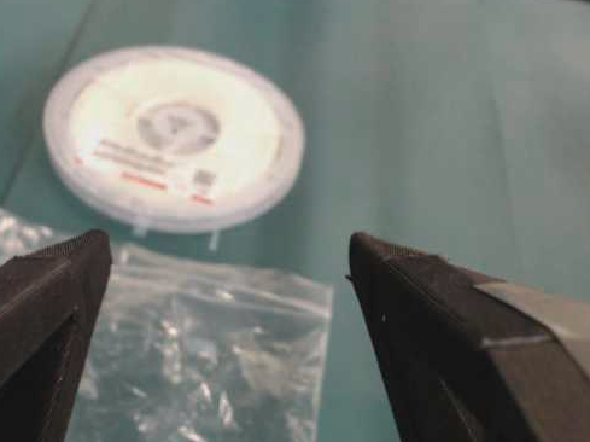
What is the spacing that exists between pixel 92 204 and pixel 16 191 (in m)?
0.04

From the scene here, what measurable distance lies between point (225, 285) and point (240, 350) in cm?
3.9

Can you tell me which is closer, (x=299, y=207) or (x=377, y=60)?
(x=299, y=207)

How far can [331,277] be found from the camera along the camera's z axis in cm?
41.4

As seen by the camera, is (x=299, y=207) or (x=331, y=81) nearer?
(x=299, y=207)

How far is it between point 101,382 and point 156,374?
2.5 centimetres

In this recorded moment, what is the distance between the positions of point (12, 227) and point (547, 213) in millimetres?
312

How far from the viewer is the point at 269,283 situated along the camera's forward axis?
1.323 ft

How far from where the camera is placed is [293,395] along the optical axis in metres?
0.36

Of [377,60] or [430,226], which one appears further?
[377,60]

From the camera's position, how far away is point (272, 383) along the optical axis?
365 mm

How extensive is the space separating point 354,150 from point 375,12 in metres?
0.15

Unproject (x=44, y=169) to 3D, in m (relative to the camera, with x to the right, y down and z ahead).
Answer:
(-0.142, -0.029, 0.427)

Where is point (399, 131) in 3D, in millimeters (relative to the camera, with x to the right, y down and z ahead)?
(68, -58, 501)

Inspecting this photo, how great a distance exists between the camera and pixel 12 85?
1.535 ft

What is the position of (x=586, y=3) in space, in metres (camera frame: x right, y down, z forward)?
(0.246, -0.184, 0.654)

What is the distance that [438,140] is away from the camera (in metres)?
0.50

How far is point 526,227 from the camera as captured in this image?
1.525ft

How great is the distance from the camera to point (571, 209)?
19.01 inches

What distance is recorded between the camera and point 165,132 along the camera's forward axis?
0.45 metres

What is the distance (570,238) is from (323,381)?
0.19 metres

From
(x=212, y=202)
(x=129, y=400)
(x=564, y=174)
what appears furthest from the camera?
(x=564, y=174)

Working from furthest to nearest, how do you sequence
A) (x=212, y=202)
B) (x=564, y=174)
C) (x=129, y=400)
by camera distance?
(x=564, y=174) → (x=212, y=202) → (x=129, y=400)
